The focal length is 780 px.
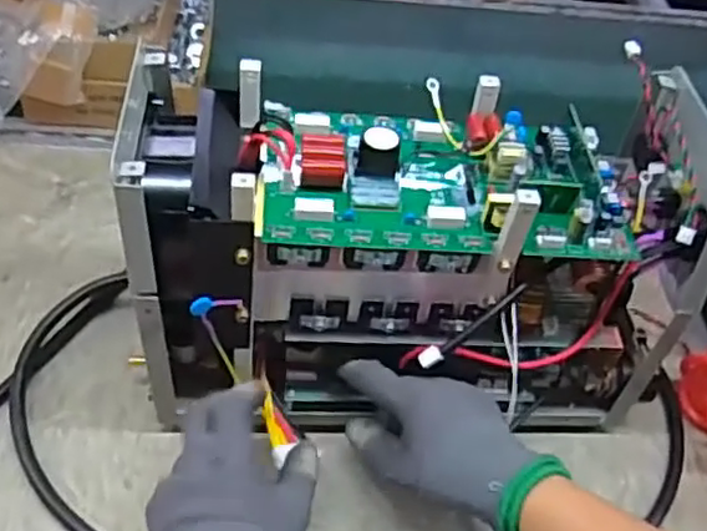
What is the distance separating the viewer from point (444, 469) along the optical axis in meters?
0.47

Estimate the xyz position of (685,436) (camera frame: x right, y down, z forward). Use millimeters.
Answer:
(263, 136, 611)

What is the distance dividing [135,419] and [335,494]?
16.0cm

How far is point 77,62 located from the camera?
0.74 meters

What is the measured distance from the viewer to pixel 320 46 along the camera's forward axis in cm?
94.3

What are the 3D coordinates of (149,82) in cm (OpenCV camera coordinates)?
(-13.2, -11.9, 51.0)

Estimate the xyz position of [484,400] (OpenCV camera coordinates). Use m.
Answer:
(0.090, 0.093, 0.529)

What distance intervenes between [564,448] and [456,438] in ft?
0.58

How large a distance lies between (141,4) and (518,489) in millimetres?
610

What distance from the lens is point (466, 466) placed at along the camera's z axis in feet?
1.52

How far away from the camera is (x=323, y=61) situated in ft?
3.02

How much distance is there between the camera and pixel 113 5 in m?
0.78

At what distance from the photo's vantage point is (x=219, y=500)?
456mm

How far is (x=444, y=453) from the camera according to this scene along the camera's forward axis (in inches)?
18.48

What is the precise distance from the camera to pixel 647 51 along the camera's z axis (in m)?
1.04

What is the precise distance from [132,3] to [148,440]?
45.7cm
